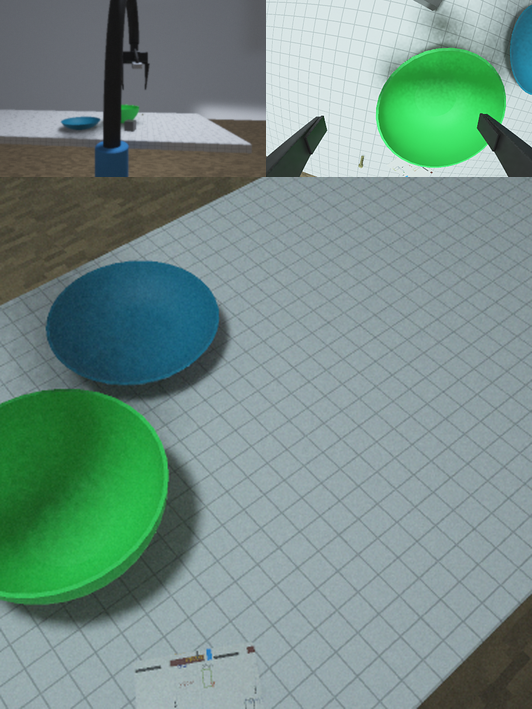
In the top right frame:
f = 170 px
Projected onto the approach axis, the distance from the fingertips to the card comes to sixteen centimetres.
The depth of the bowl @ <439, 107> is twenty-seven centimetres.
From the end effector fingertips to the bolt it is twenty-five centimetres.
